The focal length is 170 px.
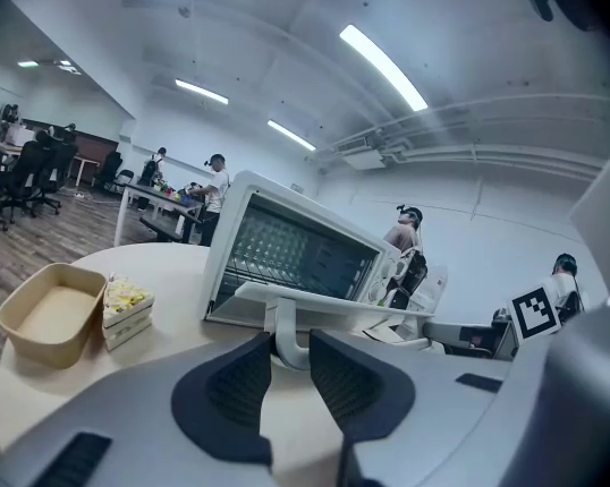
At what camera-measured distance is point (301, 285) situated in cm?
57.4

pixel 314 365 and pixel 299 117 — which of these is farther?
pixel 299 117

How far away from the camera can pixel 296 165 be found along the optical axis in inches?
190.11

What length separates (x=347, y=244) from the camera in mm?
432

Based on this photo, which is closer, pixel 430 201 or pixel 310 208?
pixel 310 208

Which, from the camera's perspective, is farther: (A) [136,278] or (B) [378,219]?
(B) [378,219]

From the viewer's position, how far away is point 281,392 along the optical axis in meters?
0.195

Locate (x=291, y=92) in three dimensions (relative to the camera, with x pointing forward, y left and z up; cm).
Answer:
(273.8, 18.4, 296.0)

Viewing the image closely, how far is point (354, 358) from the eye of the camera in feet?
0.236

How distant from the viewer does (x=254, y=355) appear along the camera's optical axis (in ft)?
0.266

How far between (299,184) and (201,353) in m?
5.350

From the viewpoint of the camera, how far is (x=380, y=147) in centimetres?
292.3

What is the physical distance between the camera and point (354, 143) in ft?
10.433

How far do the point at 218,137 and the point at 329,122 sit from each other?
2770 millimetres

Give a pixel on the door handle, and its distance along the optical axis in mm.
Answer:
(287, 335), 103 mm

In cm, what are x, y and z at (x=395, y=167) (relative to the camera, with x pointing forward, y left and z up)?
(324.8, -188.1, 158.1)

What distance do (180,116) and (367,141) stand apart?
4.416 metres

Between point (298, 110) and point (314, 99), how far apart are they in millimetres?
586
